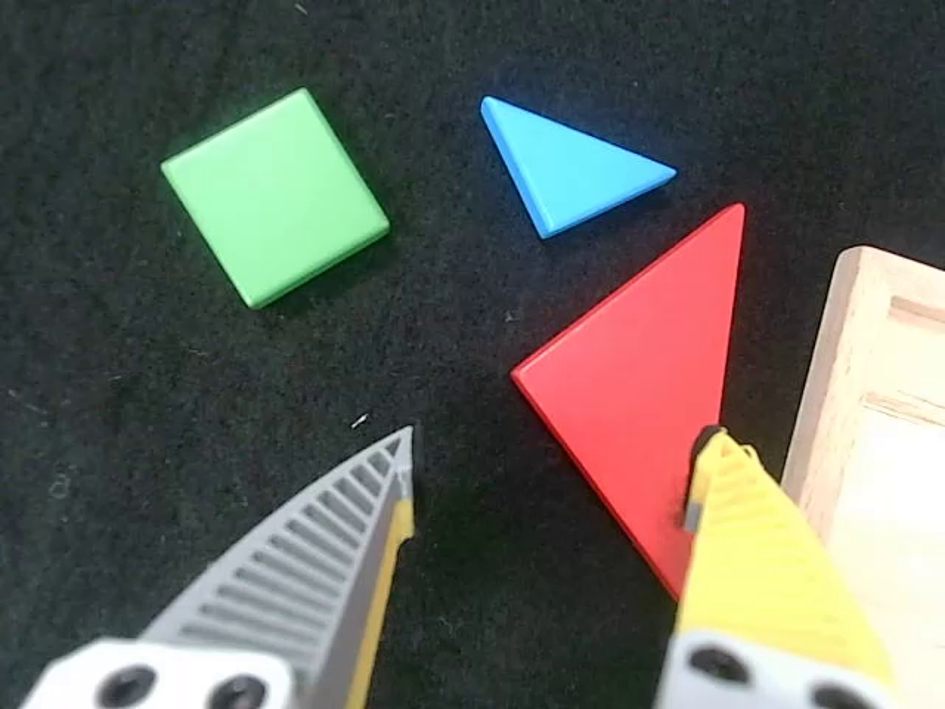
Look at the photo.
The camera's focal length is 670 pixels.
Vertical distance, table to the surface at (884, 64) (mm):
0
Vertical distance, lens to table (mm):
154
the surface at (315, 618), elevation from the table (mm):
67
